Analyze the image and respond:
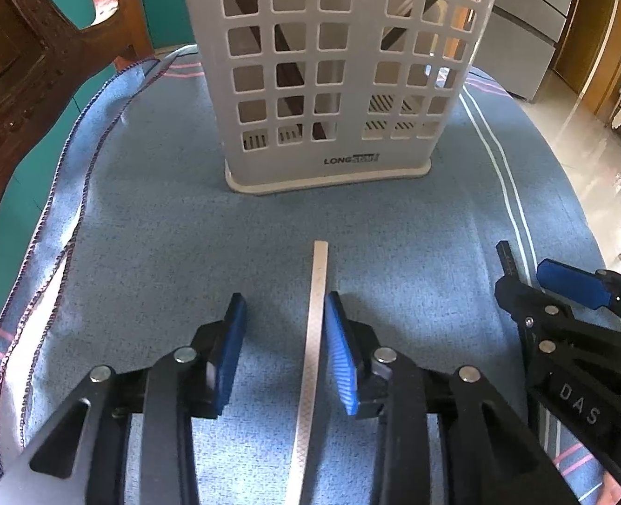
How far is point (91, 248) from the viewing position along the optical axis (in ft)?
0.41

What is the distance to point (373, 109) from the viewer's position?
0.13 meters

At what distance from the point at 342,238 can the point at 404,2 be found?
0.392ft

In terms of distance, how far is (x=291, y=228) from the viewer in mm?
151

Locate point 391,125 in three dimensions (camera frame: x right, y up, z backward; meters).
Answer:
(0.045, 0.067, -0.140)

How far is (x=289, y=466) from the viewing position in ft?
0.32

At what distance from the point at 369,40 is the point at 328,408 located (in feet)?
0.51

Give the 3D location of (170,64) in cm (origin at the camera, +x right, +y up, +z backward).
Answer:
(-13.1, 18.0, -20.8)

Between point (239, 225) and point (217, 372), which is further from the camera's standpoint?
point (239, 225)

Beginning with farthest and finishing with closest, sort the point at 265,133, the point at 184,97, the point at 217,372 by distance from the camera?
the point at 184,97, the point at 265,133, the point at 217,372

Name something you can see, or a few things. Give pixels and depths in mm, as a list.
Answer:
- pale flat chopstick (315, 328): 127 mm
- white lattice utensil basket (333, 48): 96 mm

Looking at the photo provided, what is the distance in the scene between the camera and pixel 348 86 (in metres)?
0.11

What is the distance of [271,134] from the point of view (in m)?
0.13

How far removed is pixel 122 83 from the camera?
18.0 cm

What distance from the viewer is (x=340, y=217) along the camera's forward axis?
15.7 cm

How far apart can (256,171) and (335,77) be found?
67 mm

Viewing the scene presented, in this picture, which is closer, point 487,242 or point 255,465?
point 255,465

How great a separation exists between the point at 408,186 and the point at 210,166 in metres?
0.13
